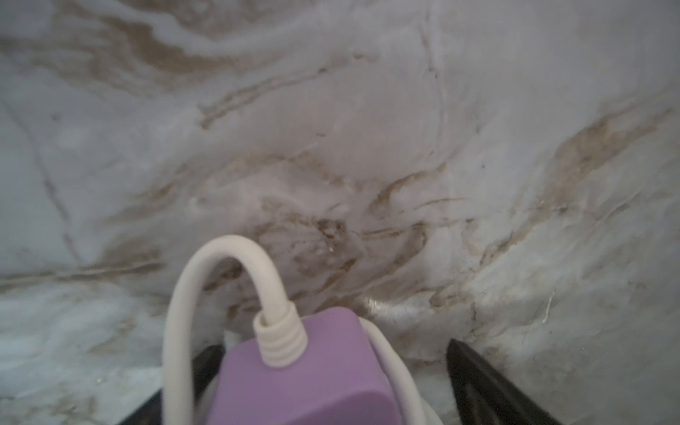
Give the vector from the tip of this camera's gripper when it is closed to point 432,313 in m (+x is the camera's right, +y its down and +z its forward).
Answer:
(0.045, -0.010, 0.015)

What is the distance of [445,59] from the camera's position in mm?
79

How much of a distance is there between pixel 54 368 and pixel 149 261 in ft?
0.18

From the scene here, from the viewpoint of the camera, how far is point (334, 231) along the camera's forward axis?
0.295 feet

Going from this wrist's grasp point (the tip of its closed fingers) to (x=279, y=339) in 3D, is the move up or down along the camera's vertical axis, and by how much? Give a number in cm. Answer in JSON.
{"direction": "up", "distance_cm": 2.0}

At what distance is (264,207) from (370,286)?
0.173 ft

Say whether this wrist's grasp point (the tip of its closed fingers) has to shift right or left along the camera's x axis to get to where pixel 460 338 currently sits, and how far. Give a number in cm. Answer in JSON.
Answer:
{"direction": "right", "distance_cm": 6.2}

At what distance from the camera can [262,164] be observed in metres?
0.08

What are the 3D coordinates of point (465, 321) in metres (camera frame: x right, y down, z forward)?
(0.063, 0.045, 0.116)

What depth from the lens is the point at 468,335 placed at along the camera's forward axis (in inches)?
4.69

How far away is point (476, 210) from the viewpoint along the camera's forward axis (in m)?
0.10

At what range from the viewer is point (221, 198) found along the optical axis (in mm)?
79

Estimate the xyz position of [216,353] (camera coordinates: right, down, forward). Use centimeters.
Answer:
(-4.6, 4.8, 9.2)

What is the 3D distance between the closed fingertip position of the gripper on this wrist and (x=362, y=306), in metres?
0.02

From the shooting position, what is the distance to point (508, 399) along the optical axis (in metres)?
0.06

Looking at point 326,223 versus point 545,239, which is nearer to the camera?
point 326,223

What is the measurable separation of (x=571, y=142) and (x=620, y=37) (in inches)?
1.39

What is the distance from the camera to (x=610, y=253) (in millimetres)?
120

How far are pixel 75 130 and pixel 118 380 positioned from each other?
8.6 centimetres

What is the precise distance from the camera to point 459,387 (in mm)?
87

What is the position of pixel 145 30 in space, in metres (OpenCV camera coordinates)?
(-0.051, -0.048, 0.063)

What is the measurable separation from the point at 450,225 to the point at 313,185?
5.8 cm

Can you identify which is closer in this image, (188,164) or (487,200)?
(188,164)

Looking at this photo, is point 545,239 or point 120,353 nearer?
point 120,353

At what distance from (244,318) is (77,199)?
6.4 cm
